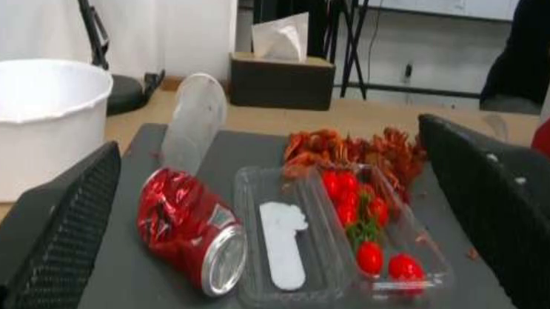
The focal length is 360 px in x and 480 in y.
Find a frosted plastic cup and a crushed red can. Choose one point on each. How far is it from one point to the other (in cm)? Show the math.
Frosted plastic cup: at (201, 104), depth ≈ 56.2 cm
Crushed red can: at (189, 228), depth ≈ 37.2 cm
Offset in the image plane ≈ 9.8 cm
Depth offset = 56.2 - 37.2 = 19.0 cm
Distance = sqrt(offset in the image plane^2 + depth offset^2) = sqrt(9.8^2 + 19.0^2) = 21.4 cm
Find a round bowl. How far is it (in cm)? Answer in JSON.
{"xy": [14, 122], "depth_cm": 40.4}
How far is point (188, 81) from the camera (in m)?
0.603
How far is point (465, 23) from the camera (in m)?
2.776
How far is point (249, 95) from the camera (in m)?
0.795
